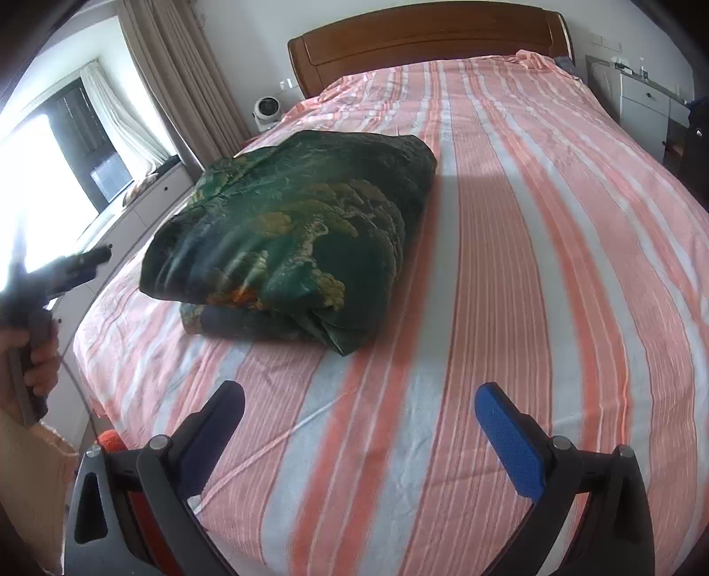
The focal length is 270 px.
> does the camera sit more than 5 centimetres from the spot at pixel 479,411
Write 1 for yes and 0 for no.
1
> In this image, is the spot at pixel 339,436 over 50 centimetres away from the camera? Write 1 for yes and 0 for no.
0
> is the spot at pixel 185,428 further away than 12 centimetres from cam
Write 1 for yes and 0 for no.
0
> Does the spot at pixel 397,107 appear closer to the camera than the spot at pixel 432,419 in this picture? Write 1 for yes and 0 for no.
0
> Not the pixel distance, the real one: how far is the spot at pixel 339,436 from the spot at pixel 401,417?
4.7 centimetres
